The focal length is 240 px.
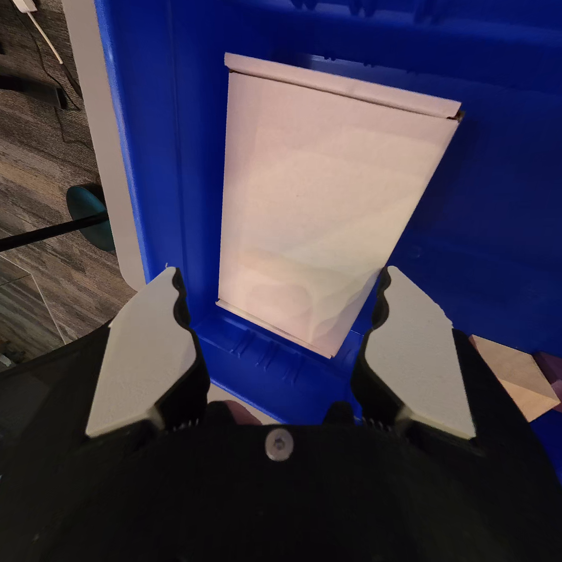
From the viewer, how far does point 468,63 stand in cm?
10.3

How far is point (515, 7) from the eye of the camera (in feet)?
0.226

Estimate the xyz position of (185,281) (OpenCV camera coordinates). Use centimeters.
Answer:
(-6.8, 0.0, 16.9)

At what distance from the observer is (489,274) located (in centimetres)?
15.6

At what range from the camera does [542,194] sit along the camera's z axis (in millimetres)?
128

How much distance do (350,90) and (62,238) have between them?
7.422 ft

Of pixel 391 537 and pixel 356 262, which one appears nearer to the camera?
pixel 391 537

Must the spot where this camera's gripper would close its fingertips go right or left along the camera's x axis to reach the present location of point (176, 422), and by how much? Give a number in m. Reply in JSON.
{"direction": "left", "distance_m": 0.030}

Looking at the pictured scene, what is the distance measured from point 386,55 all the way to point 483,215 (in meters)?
0.103

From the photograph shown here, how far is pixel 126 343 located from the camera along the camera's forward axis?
0.250ft

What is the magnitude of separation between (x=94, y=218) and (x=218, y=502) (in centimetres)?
163.4

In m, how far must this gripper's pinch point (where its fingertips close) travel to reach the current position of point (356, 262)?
0.044

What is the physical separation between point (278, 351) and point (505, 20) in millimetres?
200

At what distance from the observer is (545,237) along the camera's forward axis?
136 mm

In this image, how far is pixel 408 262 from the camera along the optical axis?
17.2cm

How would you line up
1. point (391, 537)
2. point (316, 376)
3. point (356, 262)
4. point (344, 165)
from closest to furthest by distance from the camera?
point (391, 537)
point (344, 165)
point (356, 262)
point (316, 376)

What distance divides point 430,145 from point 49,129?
1836 mm

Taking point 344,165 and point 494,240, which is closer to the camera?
point 344,165

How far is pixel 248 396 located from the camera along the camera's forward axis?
16.6 centimetres

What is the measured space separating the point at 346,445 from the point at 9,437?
87.4 cm

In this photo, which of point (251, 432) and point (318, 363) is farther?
point (318, 363)

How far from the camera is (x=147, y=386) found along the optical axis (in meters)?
0.064

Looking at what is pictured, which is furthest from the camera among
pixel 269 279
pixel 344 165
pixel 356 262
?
pixel 269 279

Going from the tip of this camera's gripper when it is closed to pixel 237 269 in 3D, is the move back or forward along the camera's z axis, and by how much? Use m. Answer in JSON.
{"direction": "forward", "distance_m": 0.028}

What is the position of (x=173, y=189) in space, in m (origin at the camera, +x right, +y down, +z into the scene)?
(-0.058, -0.050, 0.127)

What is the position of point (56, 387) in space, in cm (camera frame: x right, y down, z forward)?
(-6.0, 2.9, 6.3)

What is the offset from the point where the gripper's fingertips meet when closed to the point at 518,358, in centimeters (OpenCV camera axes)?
(16.5, 6.5, 2.2)
